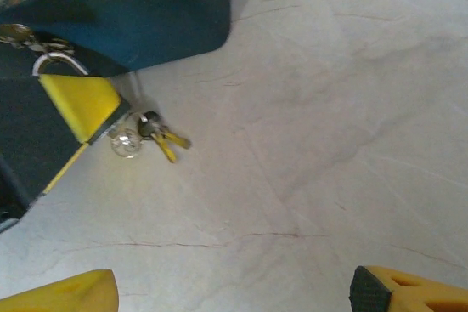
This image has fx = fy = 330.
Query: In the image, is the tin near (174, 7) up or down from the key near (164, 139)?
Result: Up.
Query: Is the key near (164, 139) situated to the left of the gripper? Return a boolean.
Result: True
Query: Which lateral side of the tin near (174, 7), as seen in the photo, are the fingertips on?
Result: Right.
